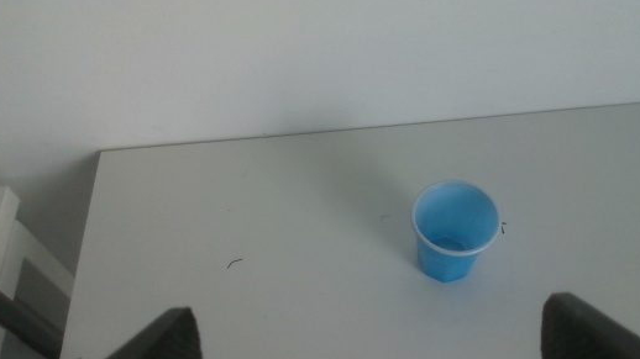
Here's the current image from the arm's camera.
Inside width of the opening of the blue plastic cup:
63 mm
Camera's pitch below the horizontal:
52 deg
